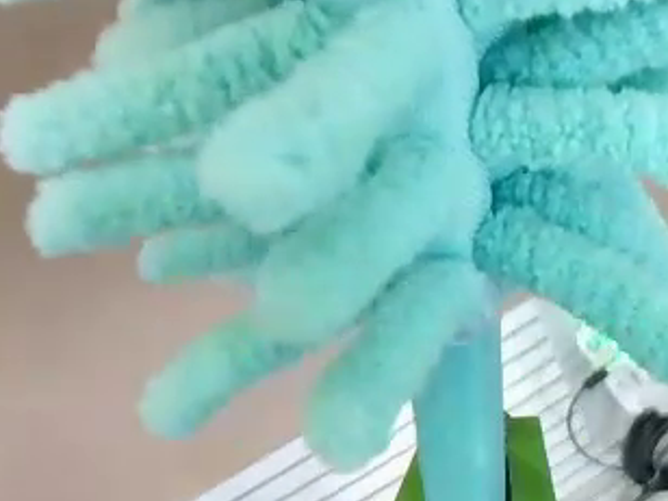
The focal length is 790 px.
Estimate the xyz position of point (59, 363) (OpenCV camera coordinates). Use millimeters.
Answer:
(-185, 72, 502)

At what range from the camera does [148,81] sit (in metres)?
0.090

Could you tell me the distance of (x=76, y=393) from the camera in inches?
20.23

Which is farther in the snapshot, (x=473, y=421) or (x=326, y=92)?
(x=473, y=421)

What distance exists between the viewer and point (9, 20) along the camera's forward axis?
1.350 feet

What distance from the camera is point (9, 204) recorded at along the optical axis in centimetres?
45.3

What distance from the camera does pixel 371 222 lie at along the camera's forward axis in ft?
0.284

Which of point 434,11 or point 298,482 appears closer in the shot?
point 434,11

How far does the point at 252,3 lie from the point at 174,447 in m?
0.501

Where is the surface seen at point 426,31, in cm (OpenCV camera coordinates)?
(1.0, -2.4, 8.5)

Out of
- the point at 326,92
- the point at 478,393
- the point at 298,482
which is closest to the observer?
the point at 326,92

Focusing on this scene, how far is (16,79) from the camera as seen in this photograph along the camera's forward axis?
0.426 m

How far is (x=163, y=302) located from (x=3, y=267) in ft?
0.353

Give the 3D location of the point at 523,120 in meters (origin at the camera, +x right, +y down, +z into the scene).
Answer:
(0.022, -0.016, 0.091)

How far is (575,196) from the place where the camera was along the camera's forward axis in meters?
0.095

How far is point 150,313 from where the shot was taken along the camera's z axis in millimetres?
507

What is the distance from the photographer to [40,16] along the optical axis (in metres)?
0.416

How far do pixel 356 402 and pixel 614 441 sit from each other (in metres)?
0.884

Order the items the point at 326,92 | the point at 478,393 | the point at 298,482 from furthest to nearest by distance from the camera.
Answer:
the point at 298,482
the point at 478,393
the point at 326,92

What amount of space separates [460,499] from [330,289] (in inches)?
1.65

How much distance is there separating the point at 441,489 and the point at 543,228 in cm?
4.0
